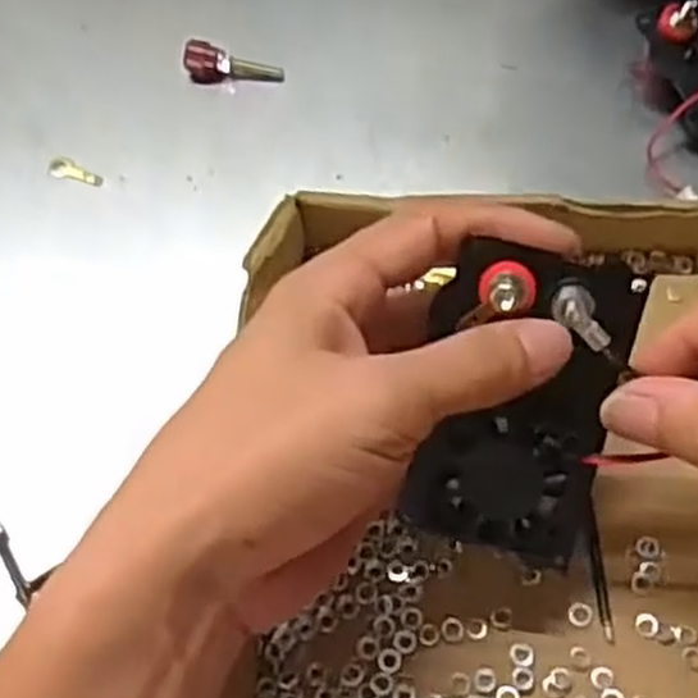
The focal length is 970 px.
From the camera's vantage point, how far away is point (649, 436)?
25.4cm

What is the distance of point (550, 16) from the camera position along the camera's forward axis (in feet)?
1.45

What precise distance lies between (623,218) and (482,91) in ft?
0.35

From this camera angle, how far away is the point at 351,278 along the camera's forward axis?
10.30 inches

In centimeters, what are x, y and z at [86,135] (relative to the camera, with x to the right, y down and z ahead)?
(-11.2, -9.2, 42.0)

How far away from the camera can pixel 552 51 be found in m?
0.43

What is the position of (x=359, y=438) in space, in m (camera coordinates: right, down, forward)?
(0.003, 0.021, 0.232)

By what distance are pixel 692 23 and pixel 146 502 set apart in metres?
0.30

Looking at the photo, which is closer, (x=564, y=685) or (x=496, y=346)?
(x=496, y=346)

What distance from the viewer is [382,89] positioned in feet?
1.40

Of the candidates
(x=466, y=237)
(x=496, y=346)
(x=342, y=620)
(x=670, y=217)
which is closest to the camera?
(x=496, y=346)

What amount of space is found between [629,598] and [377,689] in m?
0.09

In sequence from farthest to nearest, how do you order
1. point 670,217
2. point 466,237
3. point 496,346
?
point 670,217, point 466,237, point 496,346

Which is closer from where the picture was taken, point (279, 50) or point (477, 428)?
point (477, 428)

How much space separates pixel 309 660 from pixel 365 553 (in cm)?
3.8

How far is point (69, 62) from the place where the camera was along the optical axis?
17.42 inches

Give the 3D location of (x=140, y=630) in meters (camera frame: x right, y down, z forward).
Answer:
(-0.048, 0.065, 0.228)

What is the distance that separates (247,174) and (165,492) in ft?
0.68

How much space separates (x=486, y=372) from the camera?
245mm

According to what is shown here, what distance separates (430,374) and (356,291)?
0.122 ft

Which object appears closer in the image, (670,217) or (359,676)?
(359,676)

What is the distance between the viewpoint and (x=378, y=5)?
0.45m

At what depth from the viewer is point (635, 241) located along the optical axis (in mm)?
352
